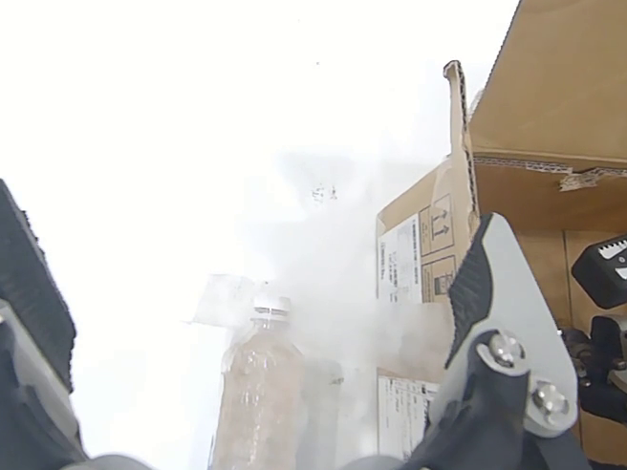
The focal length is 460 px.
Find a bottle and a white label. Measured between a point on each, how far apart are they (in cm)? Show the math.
Bottle: pixel (260, 423), depth: about 35.4 cm
White label: pixel (404, 399), depth: about 34.2 cm
Offset across the image: about 11.2 cm
Depth offset = 35.4 - 34.2 = 1.2 cm
Distance = sqrt(offset across the image^2 + depth offset^2) = sqrt(11.2^2 + 1.2^2) = 11.3 cm
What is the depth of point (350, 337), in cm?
39.8
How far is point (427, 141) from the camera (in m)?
0.452
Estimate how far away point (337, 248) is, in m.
0.418
